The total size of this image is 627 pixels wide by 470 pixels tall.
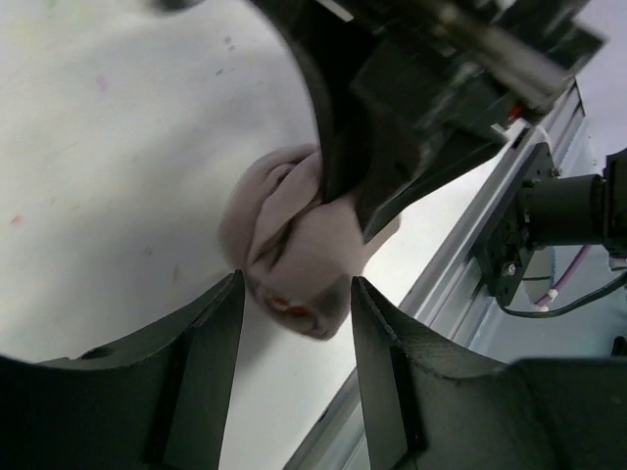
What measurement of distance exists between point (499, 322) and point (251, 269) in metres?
0.261

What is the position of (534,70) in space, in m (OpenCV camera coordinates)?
(0.042, -0.031, 0.071)

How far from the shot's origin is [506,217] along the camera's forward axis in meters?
0.334

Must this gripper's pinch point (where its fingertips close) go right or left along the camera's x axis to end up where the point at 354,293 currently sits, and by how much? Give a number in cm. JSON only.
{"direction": "right", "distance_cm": 2.2}

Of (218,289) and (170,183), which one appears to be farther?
(170,183)

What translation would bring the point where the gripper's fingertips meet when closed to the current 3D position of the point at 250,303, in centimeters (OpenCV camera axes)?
(-2.3, 1.3, 2.9)

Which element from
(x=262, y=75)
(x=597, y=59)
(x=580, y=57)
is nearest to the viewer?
(x=580, y=57)

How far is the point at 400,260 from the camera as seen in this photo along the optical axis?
254mm

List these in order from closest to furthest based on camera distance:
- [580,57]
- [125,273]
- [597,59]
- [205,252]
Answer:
[580,57]
[125,273]
[205,252]
[597,59]

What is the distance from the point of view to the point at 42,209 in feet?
0.418

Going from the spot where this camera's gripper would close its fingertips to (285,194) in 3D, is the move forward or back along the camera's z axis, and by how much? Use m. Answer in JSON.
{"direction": "forward", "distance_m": 0.019}

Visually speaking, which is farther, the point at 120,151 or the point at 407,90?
the point at 120,151

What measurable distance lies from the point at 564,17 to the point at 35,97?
151 millimetres

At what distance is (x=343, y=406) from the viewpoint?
21.4 cm

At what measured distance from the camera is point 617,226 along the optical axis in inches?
11.46

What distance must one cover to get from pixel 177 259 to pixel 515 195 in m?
0.314

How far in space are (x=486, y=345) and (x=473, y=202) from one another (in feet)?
0.393

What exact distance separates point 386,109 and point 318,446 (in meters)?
0.183

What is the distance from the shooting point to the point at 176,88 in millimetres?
160

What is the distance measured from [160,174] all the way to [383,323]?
4.27 inches

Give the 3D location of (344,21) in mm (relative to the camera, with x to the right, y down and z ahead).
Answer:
(8, -56, 98)

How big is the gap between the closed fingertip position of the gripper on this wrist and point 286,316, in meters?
0.023

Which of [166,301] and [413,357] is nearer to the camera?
[413,357]

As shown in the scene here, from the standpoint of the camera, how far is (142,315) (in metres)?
0.147

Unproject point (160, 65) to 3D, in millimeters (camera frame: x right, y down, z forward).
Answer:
(-62, -71, 156)

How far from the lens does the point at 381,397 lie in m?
0.085

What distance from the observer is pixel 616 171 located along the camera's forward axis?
0.298 meters
